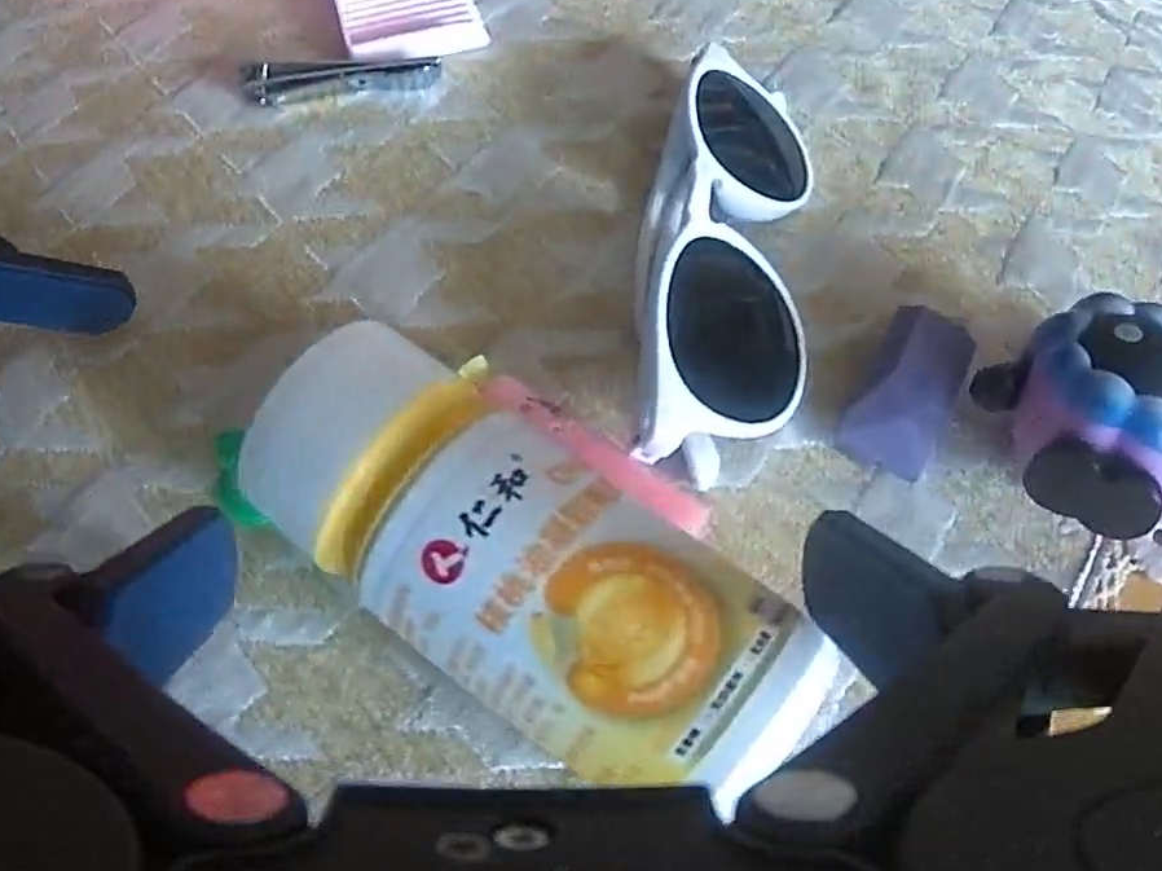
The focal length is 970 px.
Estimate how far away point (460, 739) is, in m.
0.168
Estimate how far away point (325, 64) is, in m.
0.256
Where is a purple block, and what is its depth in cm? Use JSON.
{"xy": [893, 426], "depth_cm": 19.2}
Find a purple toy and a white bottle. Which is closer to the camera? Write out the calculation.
Purple toy: at (1116, 403), depth: about 15.9 cm
White bottle: at (584, 619), depth: about 13.9 cm
Comparison: 13.9 < 15.9
Answer: white bottle
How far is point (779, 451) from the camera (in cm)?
20.2
